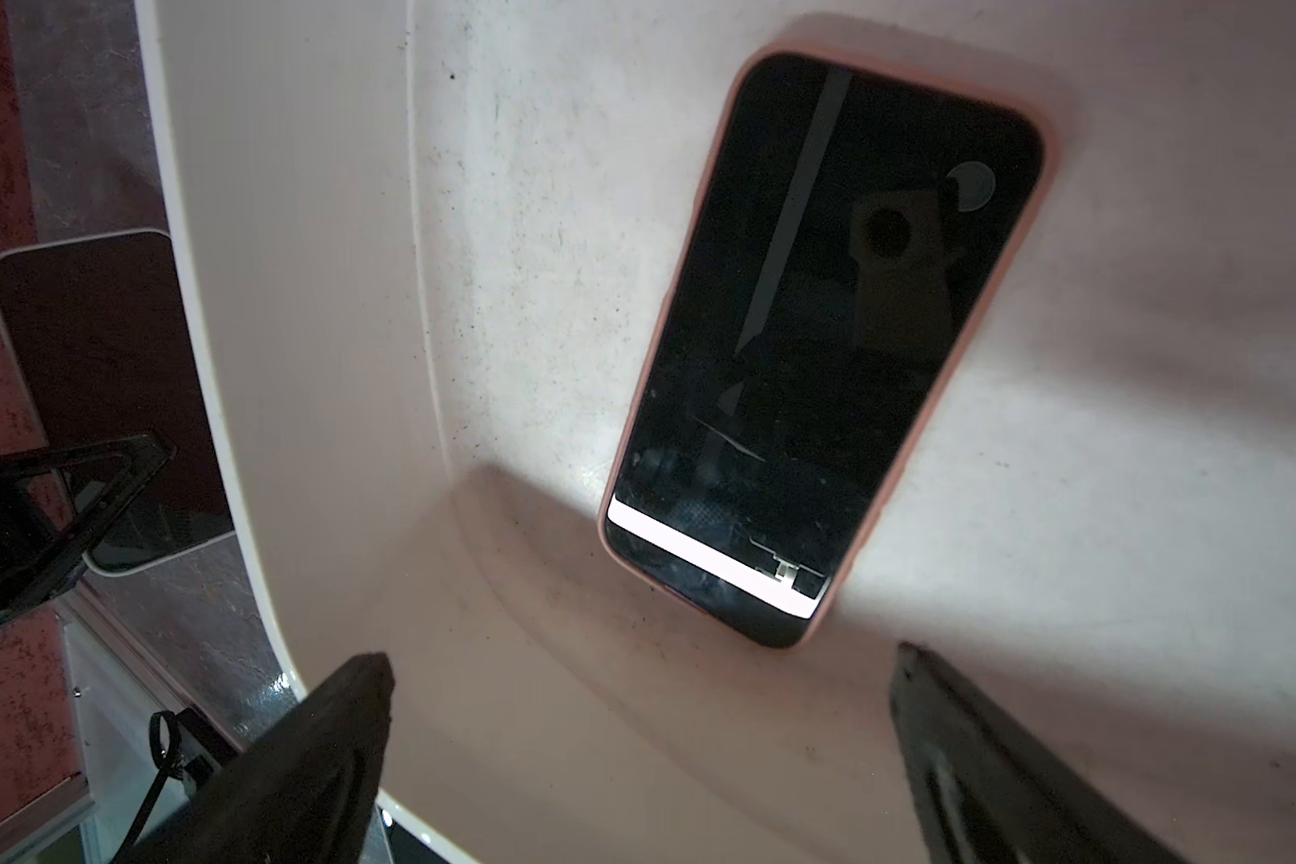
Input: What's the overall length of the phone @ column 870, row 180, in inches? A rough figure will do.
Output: 6 inches
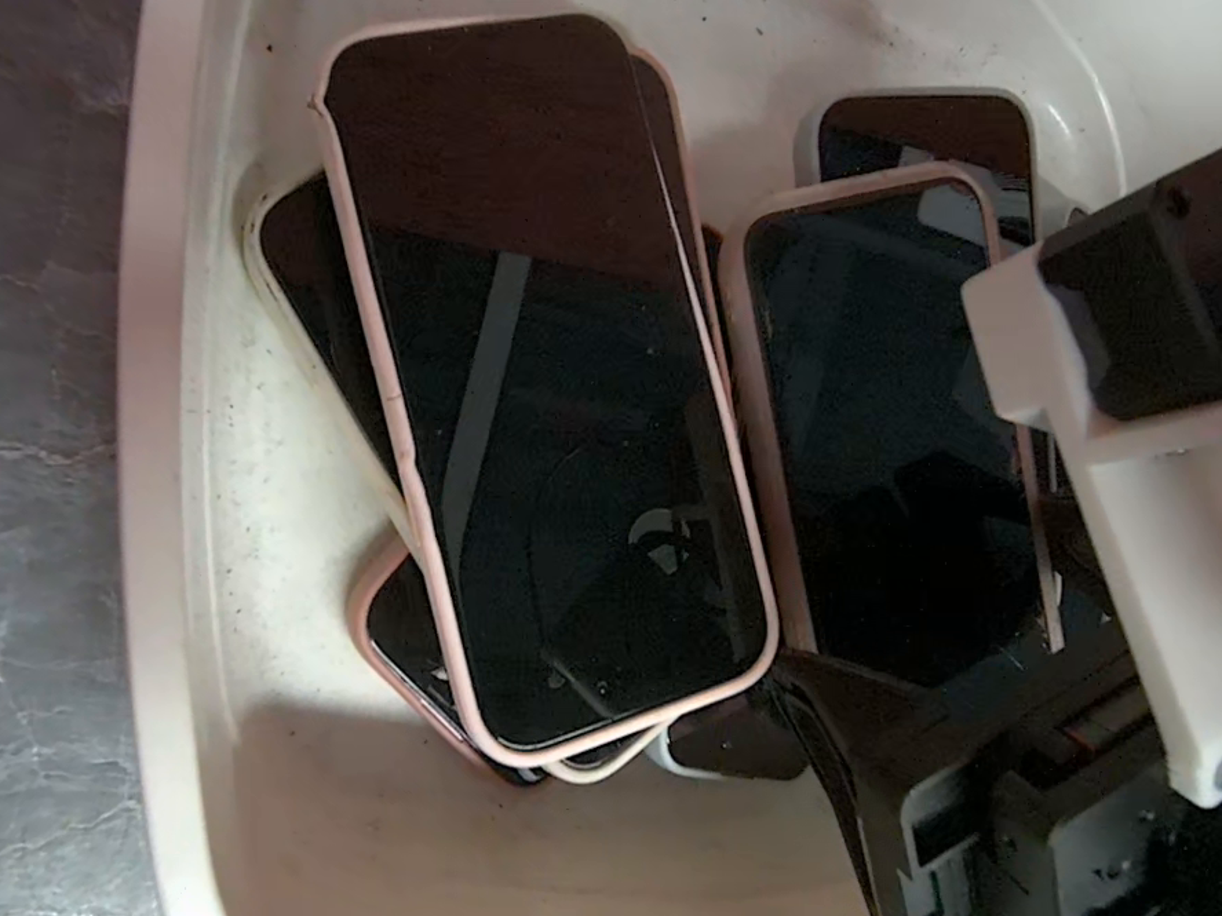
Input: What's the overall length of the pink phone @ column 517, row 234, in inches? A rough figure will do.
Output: 6 inches
